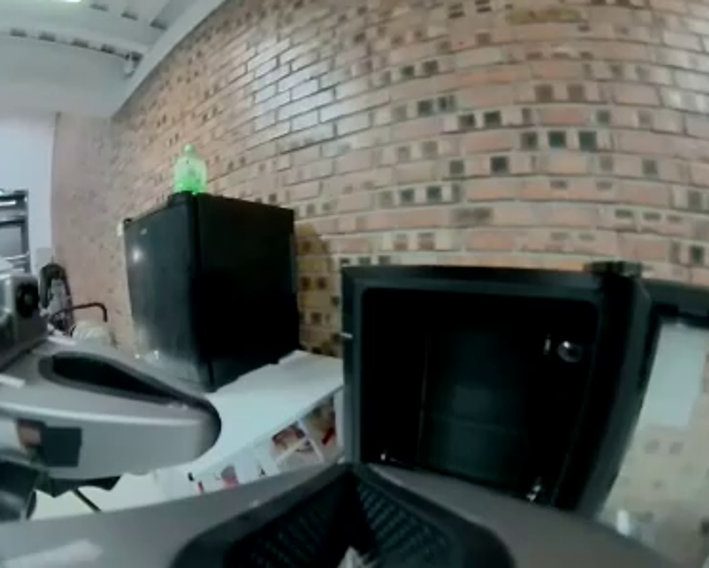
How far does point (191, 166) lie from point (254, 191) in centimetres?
29.5

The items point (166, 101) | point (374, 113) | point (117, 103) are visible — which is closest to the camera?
point (374, 113)

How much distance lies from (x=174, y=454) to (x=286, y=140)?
1.081 meters

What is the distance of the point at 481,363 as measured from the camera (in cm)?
63.3

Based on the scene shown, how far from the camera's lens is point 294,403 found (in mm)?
613

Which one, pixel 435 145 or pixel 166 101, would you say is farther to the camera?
pixel 166 101

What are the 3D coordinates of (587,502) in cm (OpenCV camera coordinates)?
(26.9, 23.3, 21.3)

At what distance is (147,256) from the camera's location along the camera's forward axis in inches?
27.95

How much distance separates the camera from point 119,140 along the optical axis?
78.27 inches

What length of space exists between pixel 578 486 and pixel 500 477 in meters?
0.476

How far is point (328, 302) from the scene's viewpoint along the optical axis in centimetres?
93.5

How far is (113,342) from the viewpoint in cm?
237.0

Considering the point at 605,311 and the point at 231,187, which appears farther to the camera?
the point at 231,187

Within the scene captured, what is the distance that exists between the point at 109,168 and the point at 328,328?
279.2 centimetres

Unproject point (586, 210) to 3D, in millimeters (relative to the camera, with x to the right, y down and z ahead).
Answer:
(525, -185, 561)

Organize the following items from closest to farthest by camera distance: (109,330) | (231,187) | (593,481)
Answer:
(593,481) → (231,187) → (109,330)

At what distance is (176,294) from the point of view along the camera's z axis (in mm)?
644

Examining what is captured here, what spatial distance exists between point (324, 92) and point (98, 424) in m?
1.067

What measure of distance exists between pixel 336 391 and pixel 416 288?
1.412ft

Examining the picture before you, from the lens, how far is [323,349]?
964 mm

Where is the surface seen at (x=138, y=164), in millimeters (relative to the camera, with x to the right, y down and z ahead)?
(-1533, -912, 1749)

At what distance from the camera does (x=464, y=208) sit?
706 millimetres

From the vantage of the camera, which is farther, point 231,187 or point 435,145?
point 231,187
